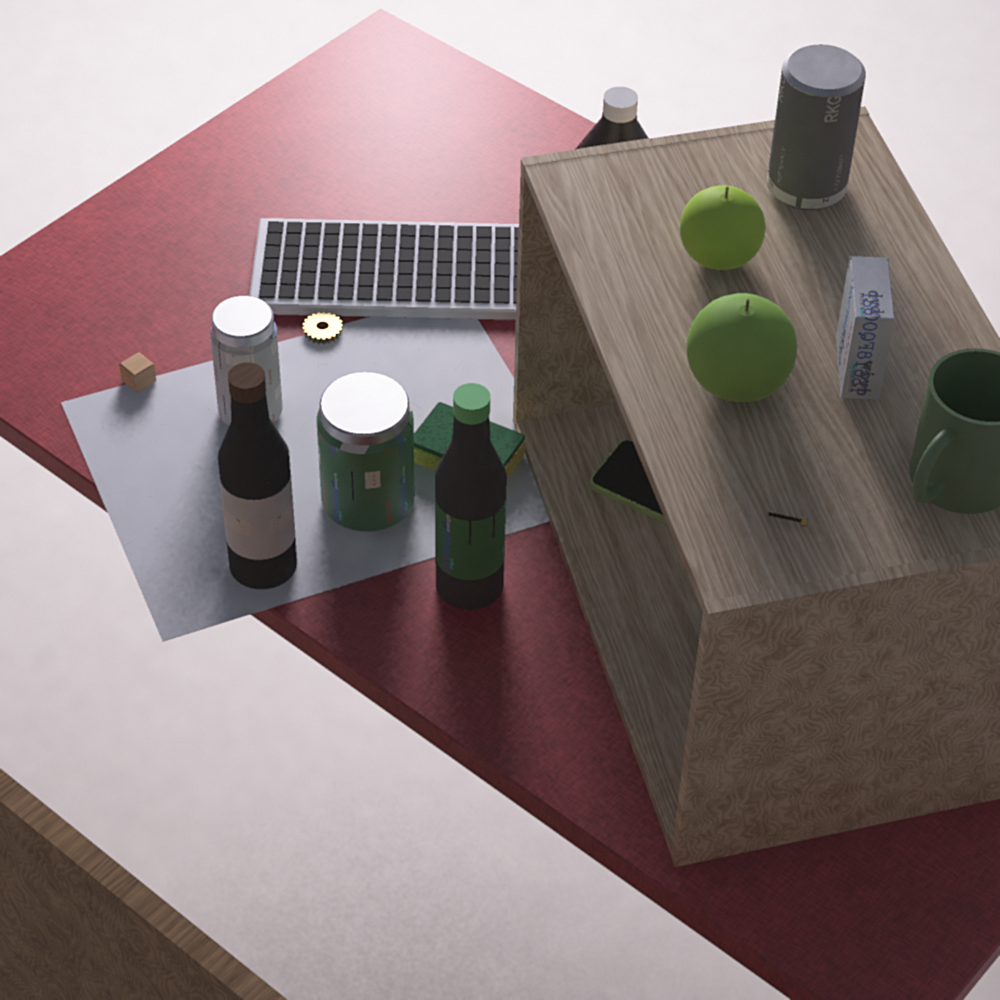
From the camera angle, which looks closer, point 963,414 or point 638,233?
point 963,414

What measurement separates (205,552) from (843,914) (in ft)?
2.10

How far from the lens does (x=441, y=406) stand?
2.10 m

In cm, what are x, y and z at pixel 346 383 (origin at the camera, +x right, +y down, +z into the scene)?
(-13.3, -10.1, 197.9)

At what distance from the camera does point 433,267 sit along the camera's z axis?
2.25 meters

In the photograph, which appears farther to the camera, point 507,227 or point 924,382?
point 507,227

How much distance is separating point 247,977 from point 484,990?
106.6cm

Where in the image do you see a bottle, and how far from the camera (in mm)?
(470,507), 1876 mm

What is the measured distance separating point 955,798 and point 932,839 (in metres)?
0.04

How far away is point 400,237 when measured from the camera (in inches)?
89.60

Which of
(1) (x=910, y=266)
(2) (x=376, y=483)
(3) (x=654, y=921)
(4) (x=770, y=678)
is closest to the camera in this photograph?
(4) (x=770, y=678)

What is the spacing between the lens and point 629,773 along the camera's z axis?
1859 millimetres

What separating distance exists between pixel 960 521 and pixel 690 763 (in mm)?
269

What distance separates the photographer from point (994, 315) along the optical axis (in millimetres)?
3410

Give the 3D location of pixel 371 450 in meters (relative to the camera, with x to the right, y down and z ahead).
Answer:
(-0.110, -0.042, 1.950)

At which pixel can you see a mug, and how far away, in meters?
[957, 442], 1.588 meters

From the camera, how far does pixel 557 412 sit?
2.12 meters

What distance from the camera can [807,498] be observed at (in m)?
1.64

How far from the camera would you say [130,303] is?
7.311 ft
